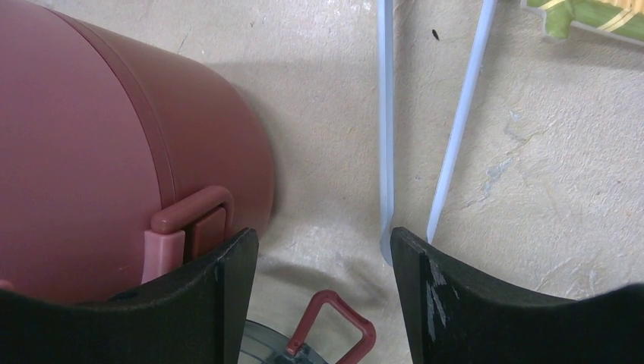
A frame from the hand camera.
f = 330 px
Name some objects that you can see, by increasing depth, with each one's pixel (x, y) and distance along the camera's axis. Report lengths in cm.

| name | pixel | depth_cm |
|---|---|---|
| light blue plastic stick | [485, 20] | 14.2 |
| light blue plastic stick | [385, 15] | 15.0 |

